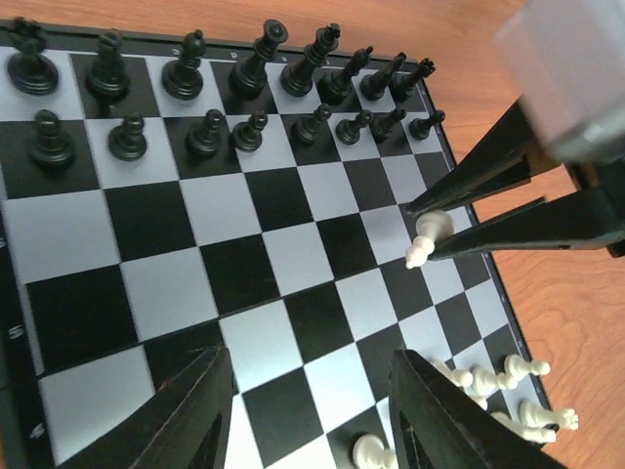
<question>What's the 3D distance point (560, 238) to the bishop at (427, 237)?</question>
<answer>That's roughly 5.5 cm.</answer>
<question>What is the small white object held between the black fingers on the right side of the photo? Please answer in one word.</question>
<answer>Pawn</answer>
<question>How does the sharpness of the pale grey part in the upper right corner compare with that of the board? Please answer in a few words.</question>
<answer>It is blurrier.</answer>
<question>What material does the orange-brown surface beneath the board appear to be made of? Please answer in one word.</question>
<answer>Wood</answer>
